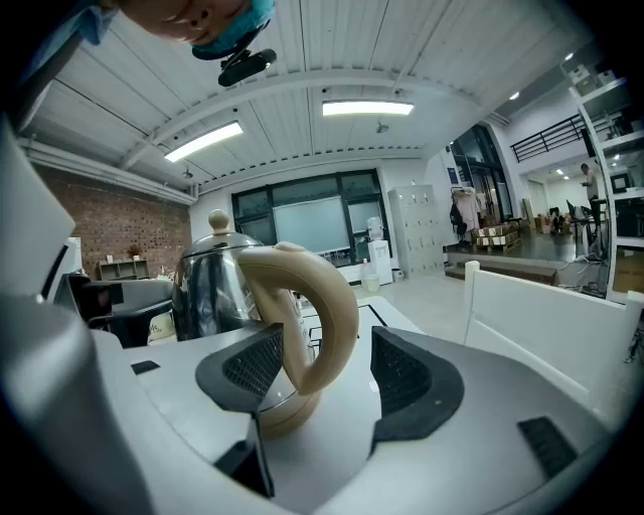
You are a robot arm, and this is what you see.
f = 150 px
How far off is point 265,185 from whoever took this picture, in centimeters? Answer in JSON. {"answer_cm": 338.2}
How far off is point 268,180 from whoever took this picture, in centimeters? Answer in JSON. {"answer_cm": 320.0}
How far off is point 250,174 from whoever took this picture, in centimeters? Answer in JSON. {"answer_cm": 295.3}
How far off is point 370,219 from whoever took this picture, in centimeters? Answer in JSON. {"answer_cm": 282.2}
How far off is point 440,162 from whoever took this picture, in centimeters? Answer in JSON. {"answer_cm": 311.8}
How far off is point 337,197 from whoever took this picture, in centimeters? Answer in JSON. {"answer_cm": 344.8}
